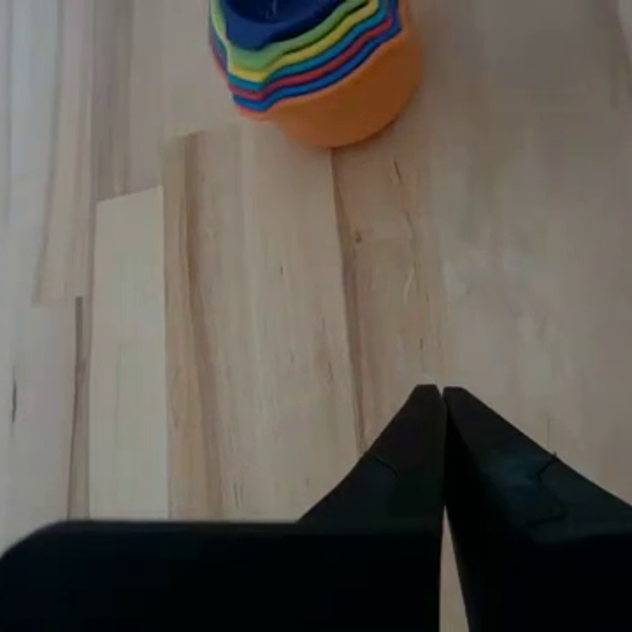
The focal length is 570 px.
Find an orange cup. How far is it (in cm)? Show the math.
Position in the image: (330, 116)
Edges: (289, 134), (420, 46)
Apparent size = sqrt((420 - 289)**2 + (134 - 46)**2) = 158 px
Real size ~ 6.5 cm
Distance = focal length * real size / apparent size = 570 * 6.5 / 158 = 23.4 cm
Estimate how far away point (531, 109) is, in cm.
25.2
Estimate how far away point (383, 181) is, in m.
0.263
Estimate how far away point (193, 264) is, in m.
0.279
